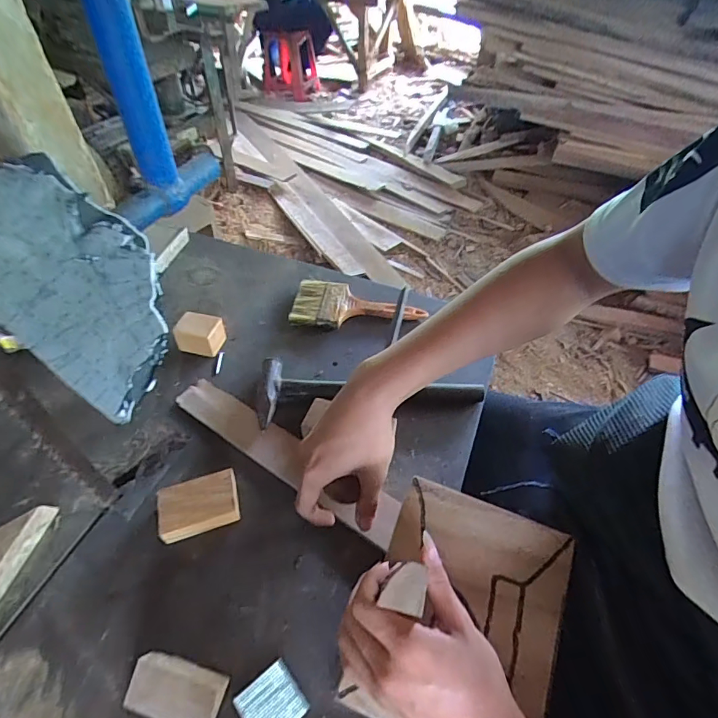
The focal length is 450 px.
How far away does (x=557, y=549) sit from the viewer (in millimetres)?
378

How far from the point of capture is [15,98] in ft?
3.187

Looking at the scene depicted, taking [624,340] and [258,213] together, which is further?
[258,213]

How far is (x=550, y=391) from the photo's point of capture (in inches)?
60.40

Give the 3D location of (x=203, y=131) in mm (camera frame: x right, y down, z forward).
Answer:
(-765, -1117, 2185)

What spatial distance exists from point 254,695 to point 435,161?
265.0cm

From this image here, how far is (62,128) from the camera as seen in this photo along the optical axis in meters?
1.061

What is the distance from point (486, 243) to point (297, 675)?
2.054 metres

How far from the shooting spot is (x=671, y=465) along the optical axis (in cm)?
31.1

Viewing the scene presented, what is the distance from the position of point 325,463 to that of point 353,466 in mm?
25

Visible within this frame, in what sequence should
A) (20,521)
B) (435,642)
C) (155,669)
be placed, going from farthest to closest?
(20,521) > (155,669) > (435,642)

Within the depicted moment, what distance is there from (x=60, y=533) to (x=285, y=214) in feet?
6.602

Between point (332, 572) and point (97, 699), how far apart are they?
7.83 inches

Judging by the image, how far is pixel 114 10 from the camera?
30.3cm

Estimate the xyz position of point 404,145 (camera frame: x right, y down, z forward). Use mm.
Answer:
(275, -1281, 2671)

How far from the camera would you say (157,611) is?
382 millimetres

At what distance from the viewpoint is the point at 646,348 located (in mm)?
1652

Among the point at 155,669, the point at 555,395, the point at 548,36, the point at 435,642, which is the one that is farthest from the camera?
the point at 548,36

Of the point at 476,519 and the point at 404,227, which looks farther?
the point at 404,227

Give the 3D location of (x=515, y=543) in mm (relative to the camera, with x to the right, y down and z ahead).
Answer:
(134, 157, 380)

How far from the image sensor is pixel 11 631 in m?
0.370

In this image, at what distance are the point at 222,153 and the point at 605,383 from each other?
2.136m
